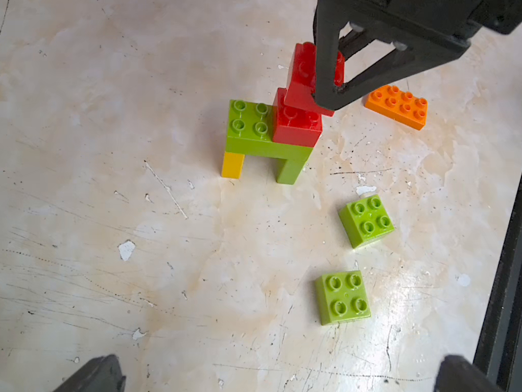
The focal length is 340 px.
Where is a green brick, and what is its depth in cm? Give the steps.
Position in the image: (341, 294)
Opposite edges: (317, 301), (365, 293)
Size in pixels = √((365 − 317)² + (301 − 293)²) = 49 px
Physical size ≈ 3.5 cm
Depth = focal length × physical size ÷ size in pixels = 340 × 3.5 ÷ 49 = 24.3 cm
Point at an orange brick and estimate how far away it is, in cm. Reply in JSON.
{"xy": [389, 100], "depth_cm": 34.8}
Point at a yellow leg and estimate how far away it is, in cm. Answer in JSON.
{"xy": [233, 158], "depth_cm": 26.7}
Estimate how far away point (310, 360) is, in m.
0.241
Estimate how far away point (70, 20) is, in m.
0.325
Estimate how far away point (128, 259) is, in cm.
24.5
